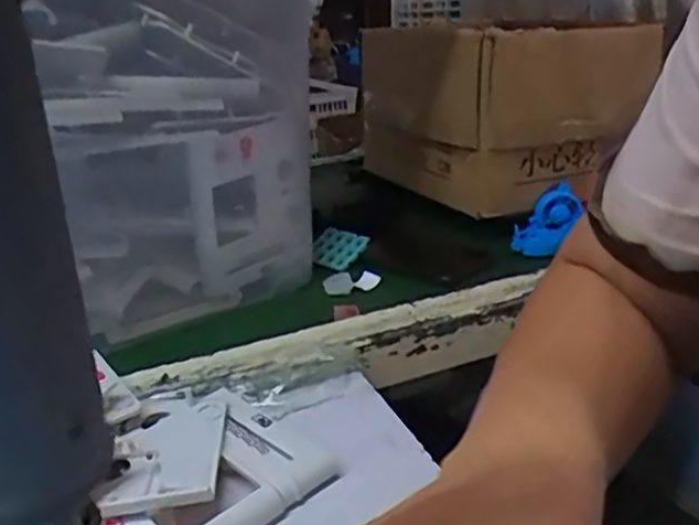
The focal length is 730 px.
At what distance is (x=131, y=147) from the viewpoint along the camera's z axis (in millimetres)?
553

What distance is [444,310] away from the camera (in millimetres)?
593

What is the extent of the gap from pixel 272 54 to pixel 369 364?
0.295 meters

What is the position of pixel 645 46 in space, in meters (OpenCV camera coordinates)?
(0.312, -0.227, 0.760)

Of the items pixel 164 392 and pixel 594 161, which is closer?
pixel 164 392

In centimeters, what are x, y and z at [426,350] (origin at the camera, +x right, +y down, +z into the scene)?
(6.2, 7.0, 58.4)

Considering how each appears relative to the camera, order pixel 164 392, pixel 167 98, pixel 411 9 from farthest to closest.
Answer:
pixel 411 9 > pixel 167 98 > pixel 164 392

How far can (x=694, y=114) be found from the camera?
1.011 feet

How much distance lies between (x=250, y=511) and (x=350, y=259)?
14.21 inches

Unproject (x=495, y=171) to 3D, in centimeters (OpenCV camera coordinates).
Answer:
(14.7, -9.1, 72.7)

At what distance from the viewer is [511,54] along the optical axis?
700mm

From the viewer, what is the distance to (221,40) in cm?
60.9

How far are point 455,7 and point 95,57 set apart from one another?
1.674m

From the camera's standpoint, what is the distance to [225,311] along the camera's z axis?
64.6cm

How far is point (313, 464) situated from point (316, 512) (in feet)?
0.087

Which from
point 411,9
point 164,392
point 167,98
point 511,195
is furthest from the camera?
point 411,9

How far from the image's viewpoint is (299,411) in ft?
1.652

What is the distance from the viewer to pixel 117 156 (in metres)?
0.543

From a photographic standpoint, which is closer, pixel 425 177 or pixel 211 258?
pixel 211 258

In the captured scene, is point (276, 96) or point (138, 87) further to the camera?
point (276, 96)

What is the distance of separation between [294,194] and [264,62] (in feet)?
0.401

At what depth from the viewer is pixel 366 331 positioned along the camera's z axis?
574 mm

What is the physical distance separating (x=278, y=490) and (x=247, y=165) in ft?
0.994
